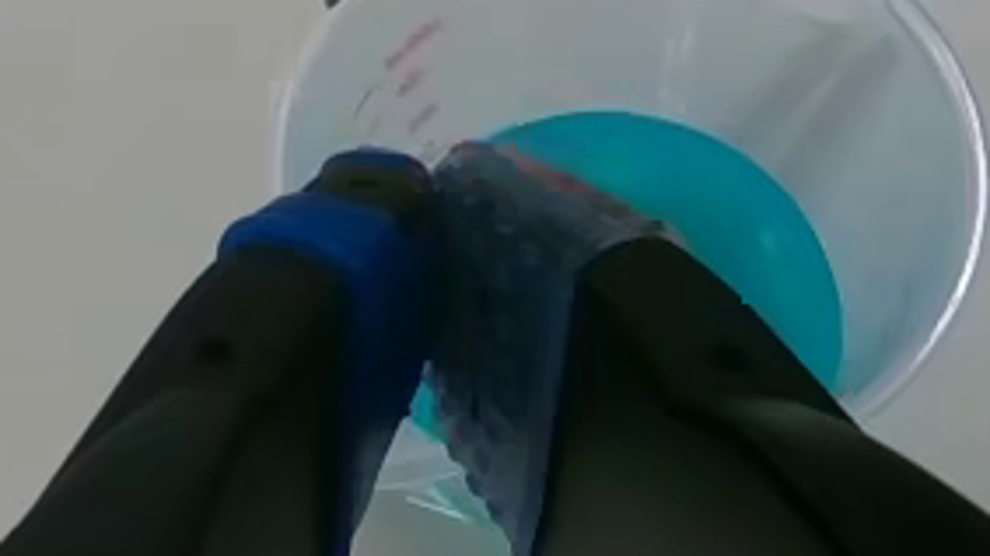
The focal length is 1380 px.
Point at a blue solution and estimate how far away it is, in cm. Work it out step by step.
Pixel: (680, 173)
Edges: (570, 112), (841, 310)
Span in pixels = sqrt((841 - 570)^2 + (310 - 112)^2) = 336 px
True span: about 5.8 cm
Depth = focal length * true span / span in pixels = 1380 * 5.8 / 336 = 23.8 cm
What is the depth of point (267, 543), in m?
0.083
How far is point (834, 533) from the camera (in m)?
0.068
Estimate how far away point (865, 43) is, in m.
0.215
